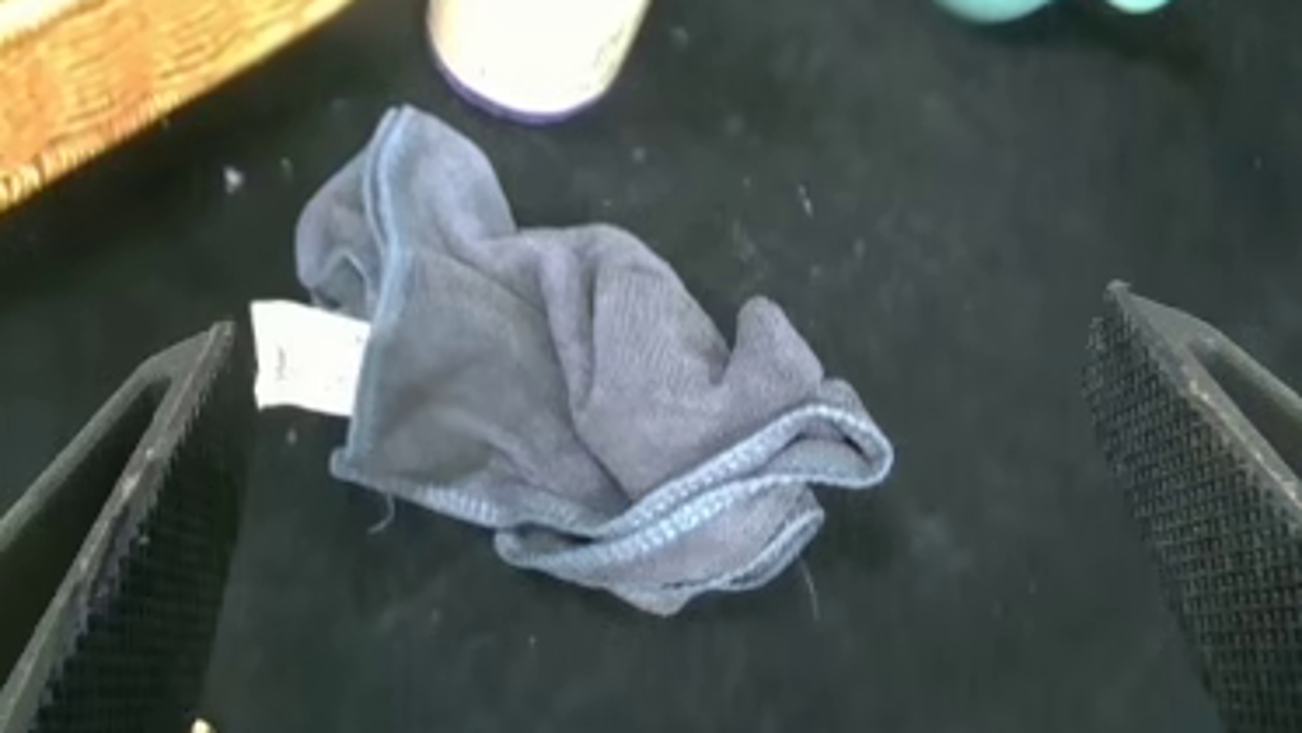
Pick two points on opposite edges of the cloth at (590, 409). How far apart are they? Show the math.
Actual span ≈ 15.5 cm
Edges: (298, 249), (815, 532)
Span in the image = √((815 − 298)² + (532 − 249)²) = 589 px
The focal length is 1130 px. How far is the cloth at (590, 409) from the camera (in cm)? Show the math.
Depth = focal length × actual span / span in the image = 1130 × 15.5 / 589 = 29.7 cm
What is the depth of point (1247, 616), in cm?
9.3
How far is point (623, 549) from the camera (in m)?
0.265
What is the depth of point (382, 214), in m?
0.285
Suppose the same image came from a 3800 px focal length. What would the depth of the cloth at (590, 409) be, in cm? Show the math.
Depth = focal length × actual span / span in the image = 3800 × 15.5 / 589 = 100.0 cm
